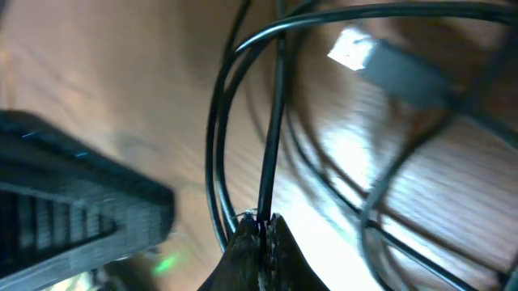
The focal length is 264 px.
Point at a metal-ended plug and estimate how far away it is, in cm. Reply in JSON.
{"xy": [353, 48], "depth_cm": 12.5}
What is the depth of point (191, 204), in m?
0.234
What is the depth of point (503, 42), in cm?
9.4
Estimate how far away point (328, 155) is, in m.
0.144
